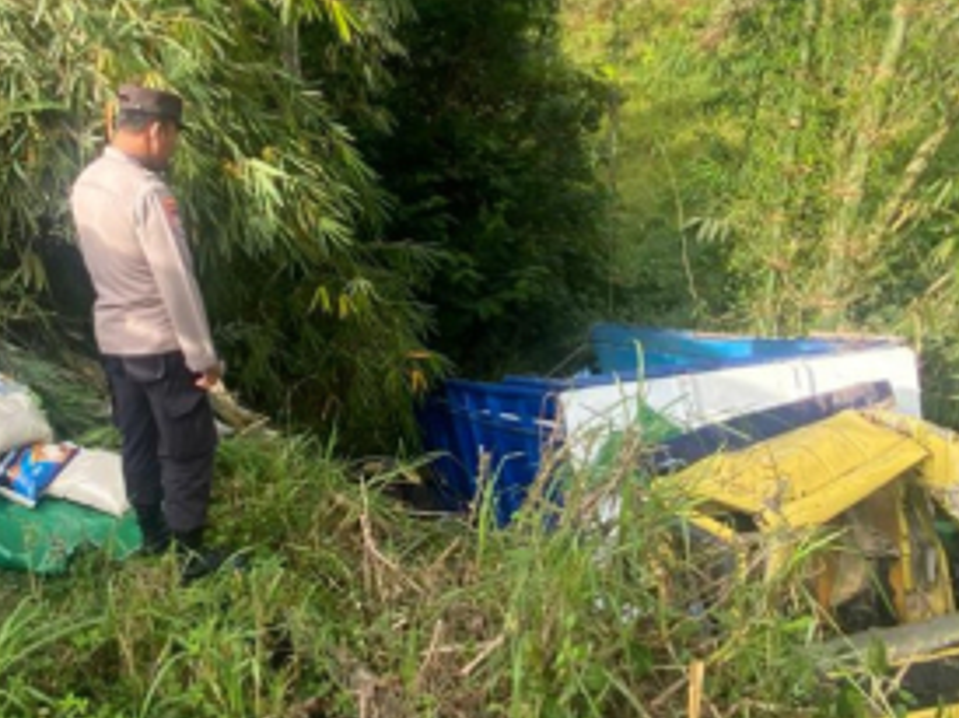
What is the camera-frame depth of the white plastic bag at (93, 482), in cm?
355.9
